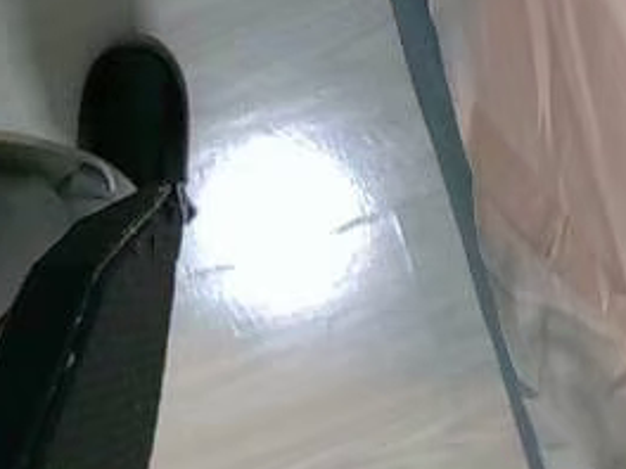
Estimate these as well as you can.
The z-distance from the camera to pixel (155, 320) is 10.5 cm.
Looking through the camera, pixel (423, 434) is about 76.2 cm away.
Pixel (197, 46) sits 65.0 cm from the camera.
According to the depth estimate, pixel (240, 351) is 72.5 cm from the camera.
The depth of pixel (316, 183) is 69.0 cm.
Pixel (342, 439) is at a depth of 75.2 cm.
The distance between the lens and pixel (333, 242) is 70.6 cm.
